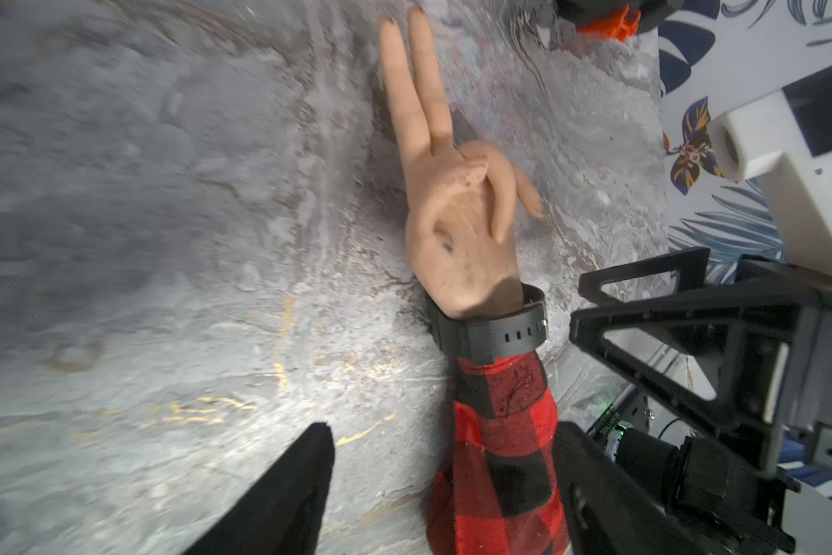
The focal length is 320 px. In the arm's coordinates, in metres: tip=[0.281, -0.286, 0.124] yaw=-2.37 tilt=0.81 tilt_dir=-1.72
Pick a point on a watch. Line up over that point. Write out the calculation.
Watch: at (478, 339)
Going straight down, the gripper lands at: (317, 353)
Error right in the picture ~ 0.073 m
Error up in the picture ~ 0.005 m
Picture right, in the arm's axes = (cos(yaw), sin(yaw)) = (cos(-2.37), sin(-2.37)) = (-0.717, -0.697)
Picture up, in the arm's axes = (-sin(yaw), cos(yaw)) = (0.697, -0.717)
Move = error right * picture right + error up * picture up = 0.073 * (-0.717, -0.697) + 0.005 * (0.697, -0.717) = (-0.049, -0.054) m
New position = tip + move = (0.281, -0.286) + (-0.049, -0.054) = (0.232, -0.340) m
Length of the move = sqrt((-0.049)**2 + (-0.054)**2) = 0.073 m
Already lined up (within 0.02 m)? 0.073 >= 0.02, so no
